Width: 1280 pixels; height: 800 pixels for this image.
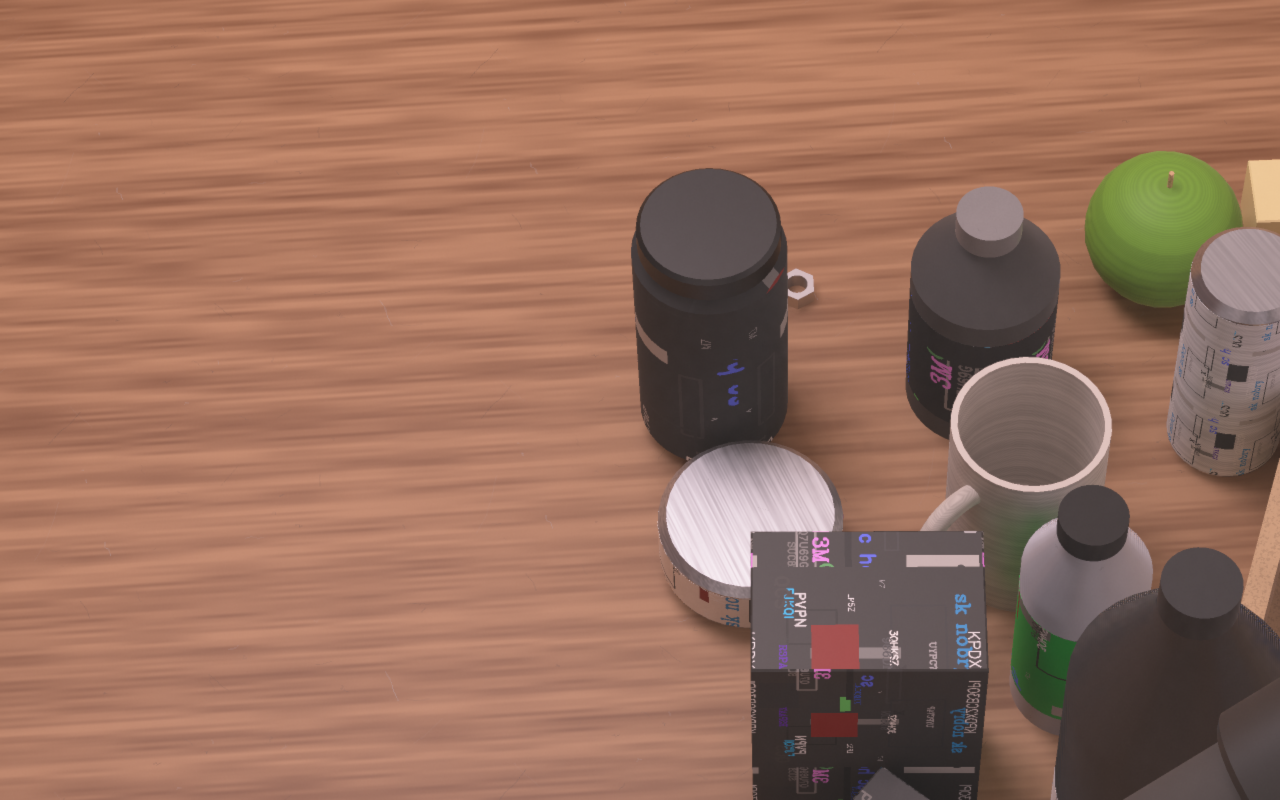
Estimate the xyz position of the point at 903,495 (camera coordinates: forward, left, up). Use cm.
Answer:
(171.9, -12.4, -4.5)

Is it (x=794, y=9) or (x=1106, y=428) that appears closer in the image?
(x=1106, y=428)

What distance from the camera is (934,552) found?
1515 mm

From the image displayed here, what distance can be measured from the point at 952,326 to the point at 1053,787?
0.268m

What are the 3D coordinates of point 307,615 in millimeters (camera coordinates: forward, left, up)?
(1694, 154, -100)

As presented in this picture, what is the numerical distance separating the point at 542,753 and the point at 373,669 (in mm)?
90

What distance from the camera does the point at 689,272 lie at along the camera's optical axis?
1610 mm

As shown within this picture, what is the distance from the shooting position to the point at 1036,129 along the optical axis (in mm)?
1834

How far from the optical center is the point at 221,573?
170.8 cm

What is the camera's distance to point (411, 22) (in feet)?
6.186

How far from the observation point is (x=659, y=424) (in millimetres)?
1716

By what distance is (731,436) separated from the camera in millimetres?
1706

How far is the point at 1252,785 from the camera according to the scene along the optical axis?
1.205 metres

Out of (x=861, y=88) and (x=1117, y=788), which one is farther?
(x=861, y=88)

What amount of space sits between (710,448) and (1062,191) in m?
0.244

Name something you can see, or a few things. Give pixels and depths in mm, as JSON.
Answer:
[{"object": "mug", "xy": [1019, 445], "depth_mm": 1689}, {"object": "nut", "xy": [803, 282], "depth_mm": 1782}]

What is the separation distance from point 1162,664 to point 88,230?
27.04 inches

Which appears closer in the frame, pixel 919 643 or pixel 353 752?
pixel 919 643
